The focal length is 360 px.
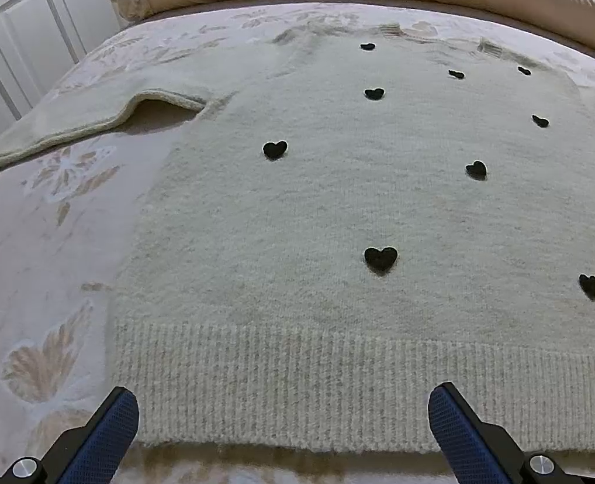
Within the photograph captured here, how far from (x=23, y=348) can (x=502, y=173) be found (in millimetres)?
403

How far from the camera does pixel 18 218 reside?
0.290 meters

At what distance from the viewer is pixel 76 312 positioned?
0.215 m

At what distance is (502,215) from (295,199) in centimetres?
15.8

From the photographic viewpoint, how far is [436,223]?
240mm

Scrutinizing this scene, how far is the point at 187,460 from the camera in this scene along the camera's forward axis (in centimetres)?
15.5

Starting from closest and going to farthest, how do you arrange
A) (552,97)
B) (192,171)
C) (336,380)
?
(336,380)
(192,171)
(552,97)

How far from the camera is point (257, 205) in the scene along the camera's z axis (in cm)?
26.2

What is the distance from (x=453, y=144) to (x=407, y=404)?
229 mm

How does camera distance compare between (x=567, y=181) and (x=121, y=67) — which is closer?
(x=567, y=181)

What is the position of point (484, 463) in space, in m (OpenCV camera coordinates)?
(0.047, 0.052, 0.068)

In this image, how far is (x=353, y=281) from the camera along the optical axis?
0.216 metres

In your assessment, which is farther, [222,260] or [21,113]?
[21,113]

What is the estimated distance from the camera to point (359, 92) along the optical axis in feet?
1.171

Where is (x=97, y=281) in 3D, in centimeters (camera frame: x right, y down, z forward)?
(-14.4, 2.5, 23.0)

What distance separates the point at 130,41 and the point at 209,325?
26.14 inches

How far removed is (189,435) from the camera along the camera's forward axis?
16.3cm
